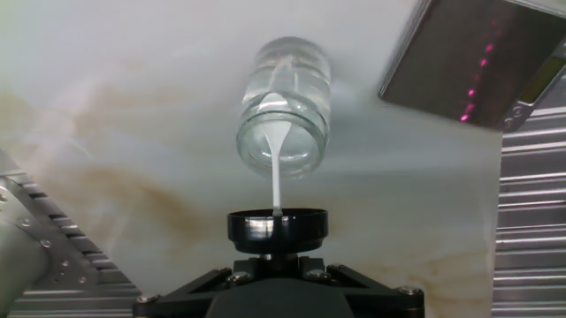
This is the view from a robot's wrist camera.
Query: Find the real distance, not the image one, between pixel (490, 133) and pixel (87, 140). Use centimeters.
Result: Approximately 39.5 centimetres
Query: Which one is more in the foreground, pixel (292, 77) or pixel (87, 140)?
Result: Pixel (292, 77)
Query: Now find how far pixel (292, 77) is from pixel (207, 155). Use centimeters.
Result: Approximately 17.1 centimetres
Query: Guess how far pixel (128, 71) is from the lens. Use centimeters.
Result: Approximately 35.7 centimetres
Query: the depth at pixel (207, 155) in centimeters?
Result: Approximately 41.5 centimetres
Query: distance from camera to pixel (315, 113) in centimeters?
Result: Approximately 25.9 centimetres
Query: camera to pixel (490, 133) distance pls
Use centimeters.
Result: Approximately 36.2 centimetres
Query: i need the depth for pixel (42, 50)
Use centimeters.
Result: Approximately 35.1 centimetres
